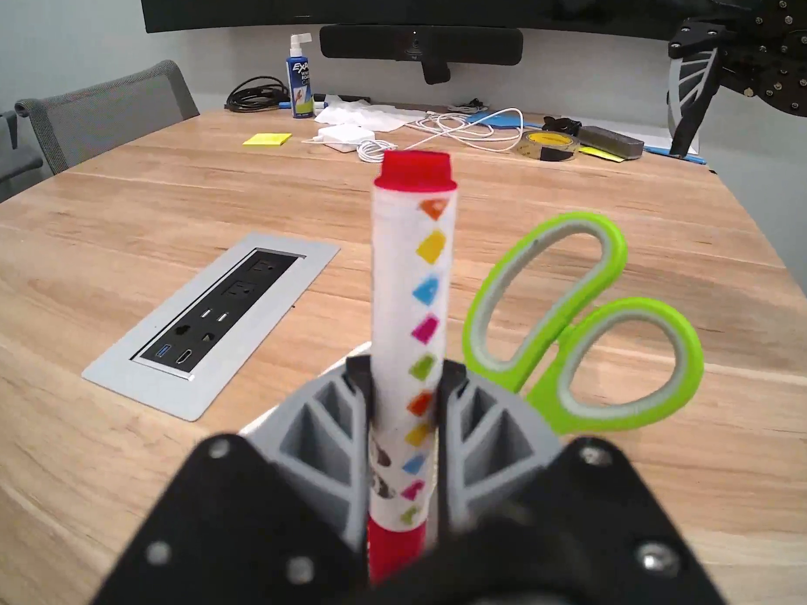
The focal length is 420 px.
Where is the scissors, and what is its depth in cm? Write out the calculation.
Pixel: (568, 416)
Edge pixels: (508, 251), (639, 426)
Size in the image = √((639 - 508)² + (426 - 251)²) = 219 px
Real size ≈ 7.2 cm
Depth = focal length · real size / size in the image = 420 · 7.2 / 219 = 13.8 cm
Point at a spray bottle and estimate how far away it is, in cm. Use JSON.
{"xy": [297, 64], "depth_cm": 94.8}
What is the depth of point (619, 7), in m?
0.779
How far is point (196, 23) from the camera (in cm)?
104.5
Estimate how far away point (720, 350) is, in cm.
33.5
